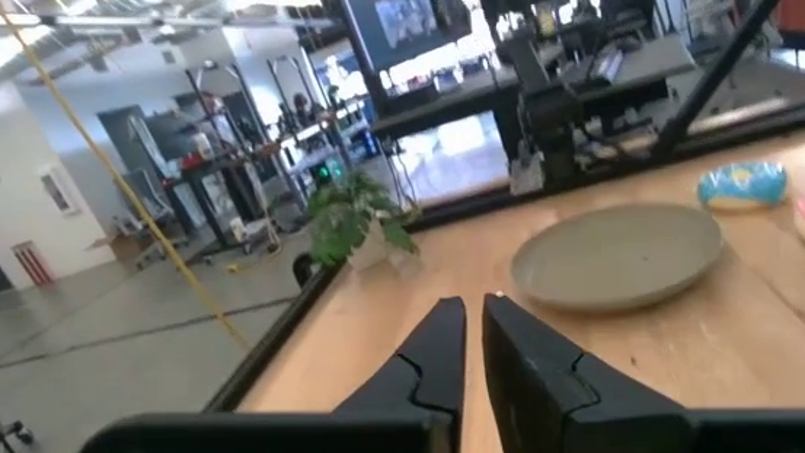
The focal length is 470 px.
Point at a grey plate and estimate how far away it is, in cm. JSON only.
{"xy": [622, 255], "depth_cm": 46.8}
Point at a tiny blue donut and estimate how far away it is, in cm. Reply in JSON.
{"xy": [746, 185], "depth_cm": 47.5}
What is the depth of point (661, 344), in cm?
34.2
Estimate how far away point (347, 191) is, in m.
0.68
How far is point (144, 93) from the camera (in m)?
4.56
